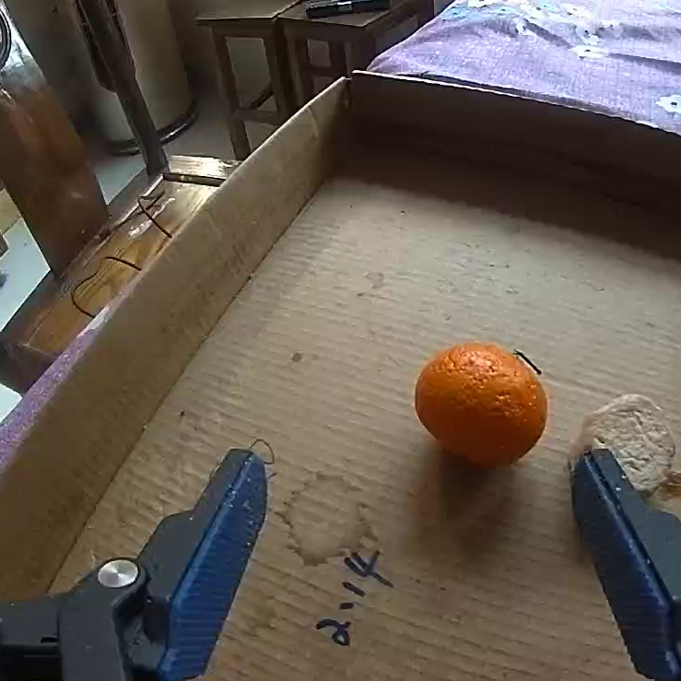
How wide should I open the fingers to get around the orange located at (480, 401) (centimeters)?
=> 3.6 cm
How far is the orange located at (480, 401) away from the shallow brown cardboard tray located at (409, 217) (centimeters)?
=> 11.4 cm
